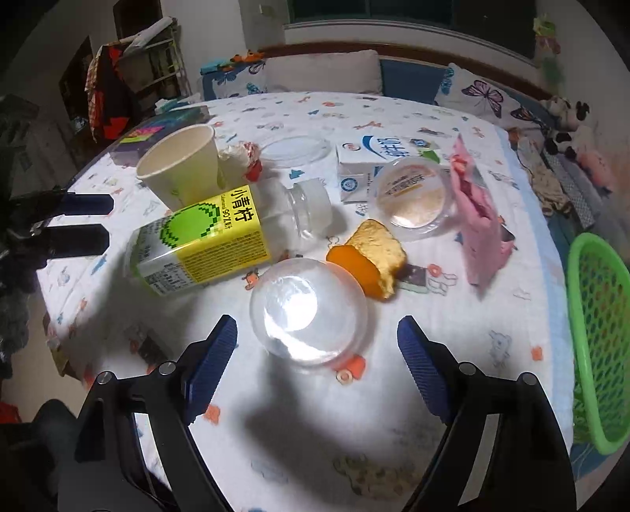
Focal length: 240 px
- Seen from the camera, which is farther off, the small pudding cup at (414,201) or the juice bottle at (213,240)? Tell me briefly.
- Probably the small pudding cup.
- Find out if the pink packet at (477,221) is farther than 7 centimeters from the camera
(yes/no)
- Yes
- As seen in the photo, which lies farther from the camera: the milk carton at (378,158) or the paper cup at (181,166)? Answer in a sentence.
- I think the milk carton.
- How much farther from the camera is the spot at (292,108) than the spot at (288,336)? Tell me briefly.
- 30.7 centimeters.
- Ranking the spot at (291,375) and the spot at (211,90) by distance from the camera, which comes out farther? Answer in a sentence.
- The spot at (211,90) is deeper.
